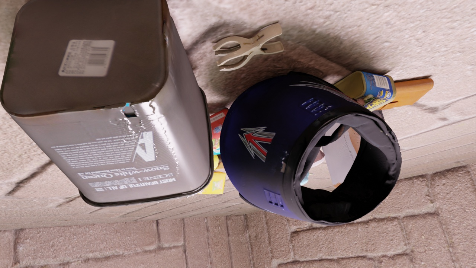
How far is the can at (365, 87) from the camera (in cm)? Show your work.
Edge pixels: (333, 85), (395, 85)
Physical size ≈ 12.0 cm
Size in pixels = 395 - 333 = 62 px
Focal length ≈ 340 px
Depth = focal length × physical size / size in pixels = 340 × 12.0 / 62 = 65.8 cm
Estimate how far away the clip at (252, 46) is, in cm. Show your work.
Edge pixels: (213, 50), (282, 30)
Physical size ≈ 10.1 cm
Size in pixels = √((282 - 213)² + (50 - 30)²) = 72 px
Depth = focal length × physical size / size in pixels = 340 × 10.1 / 72 = 47.7 cm
